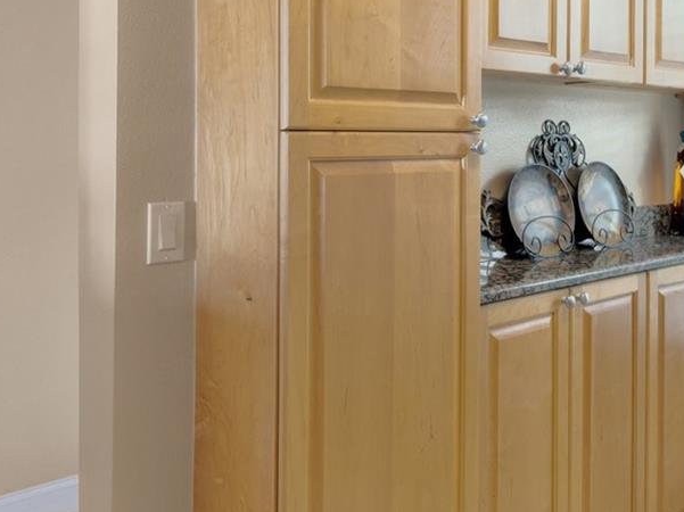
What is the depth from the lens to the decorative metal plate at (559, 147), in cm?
255.1
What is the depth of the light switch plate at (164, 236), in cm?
160.6
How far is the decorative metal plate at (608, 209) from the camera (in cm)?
256.8
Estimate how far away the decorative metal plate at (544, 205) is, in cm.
238.1
